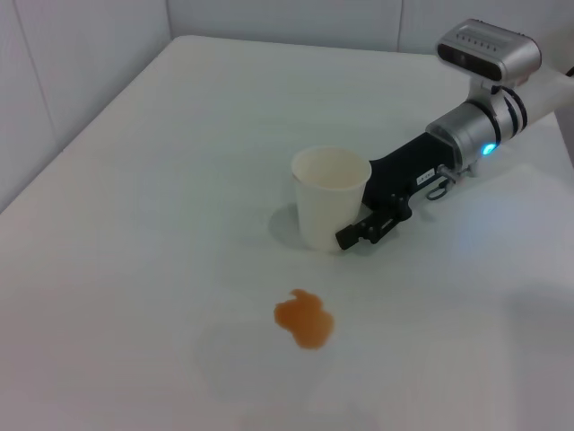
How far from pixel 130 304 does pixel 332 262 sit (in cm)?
18.6

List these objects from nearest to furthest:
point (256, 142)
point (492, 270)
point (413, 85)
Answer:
point (492, 270), point (256, 142), point (413, 85)

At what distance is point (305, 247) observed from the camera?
0.533m

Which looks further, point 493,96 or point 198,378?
point 493,96

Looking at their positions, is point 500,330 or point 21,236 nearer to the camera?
point 500,330

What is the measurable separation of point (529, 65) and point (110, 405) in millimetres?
437

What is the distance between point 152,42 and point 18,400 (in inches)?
25.22

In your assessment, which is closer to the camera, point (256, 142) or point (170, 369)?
point (170, 369)

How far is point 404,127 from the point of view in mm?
717

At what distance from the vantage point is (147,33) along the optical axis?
2.837 feet

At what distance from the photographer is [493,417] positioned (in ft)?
1.297

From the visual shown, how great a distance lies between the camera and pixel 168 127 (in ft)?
2.328

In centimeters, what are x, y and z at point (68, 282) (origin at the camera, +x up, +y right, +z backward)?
(-5.8, -18.9, -49.1)

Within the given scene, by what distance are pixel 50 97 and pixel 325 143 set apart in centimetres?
32.8

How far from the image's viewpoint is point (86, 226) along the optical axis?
552 mm

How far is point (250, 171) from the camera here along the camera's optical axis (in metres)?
0.633

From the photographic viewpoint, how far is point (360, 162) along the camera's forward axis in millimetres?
500

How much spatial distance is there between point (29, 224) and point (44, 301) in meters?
0.113

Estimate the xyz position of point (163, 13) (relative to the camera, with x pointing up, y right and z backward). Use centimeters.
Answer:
(34.0, -19.5, -91.8)

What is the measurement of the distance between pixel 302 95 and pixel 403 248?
33.8cm

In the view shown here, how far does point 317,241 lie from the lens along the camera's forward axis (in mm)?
523

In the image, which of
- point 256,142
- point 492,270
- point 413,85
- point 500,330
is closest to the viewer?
point 500,330

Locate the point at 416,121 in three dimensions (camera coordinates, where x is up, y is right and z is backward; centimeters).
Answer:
(12.8, 18.1, -73.1)
